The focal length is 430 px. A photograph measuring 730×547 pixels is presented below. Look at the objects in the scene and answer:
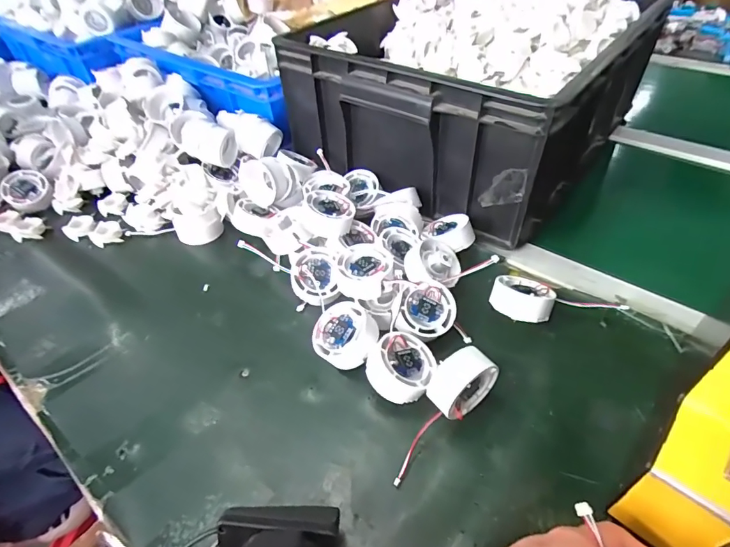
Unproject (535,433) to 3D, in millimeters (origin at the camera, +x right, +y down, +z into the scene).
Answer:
(132, 123, 334)

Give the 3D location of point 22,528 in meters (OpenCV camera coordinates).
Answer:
(-0.608, 0.452, 0.769)

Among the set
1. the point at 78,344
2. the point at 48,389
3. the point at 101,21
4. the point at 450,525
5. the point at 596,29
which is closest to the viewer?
the point at 450,525

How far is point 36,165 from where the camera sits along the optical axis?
2.163 ft

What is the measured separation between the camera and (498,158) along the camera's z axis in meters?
0.426

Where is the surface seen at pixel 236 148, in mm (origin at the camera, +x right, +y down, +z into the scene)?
(-174, -170, 588)

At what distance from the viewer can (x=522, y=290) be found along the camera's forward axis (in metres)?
0.398

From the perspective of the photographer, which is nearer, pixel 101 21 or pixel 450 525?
pixel 450 525

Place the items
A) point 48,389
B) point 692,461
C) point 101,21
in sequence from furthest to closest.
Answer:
point 101,21, point 48,389, point 692,461

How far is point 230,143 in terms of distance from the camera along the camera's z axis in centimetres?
57.6

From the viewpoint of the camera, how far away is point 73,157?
0.575 metres

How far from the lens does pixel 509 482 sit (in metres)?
0.304

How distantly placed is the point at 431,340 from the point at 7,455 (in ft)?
2.088

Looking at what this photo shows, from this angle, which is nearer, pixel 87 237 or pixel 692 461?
pixel 692 461

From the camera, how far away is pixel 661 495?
0.856 ft

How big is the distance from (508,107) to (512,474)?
0.302 metres

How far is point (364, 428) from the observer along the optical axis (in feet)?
1.132

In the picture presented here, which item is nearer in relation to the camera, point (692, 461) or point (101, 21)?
point (692, 461)

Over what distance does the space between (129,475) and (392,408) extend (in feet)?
0.684

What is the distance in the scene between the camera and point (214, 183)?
22.15 inches

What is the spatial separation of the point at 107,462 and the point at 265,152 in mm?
407

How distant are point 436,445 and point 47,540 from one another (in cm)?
90.5

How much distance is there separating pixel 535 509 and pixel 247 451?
8.20 inches
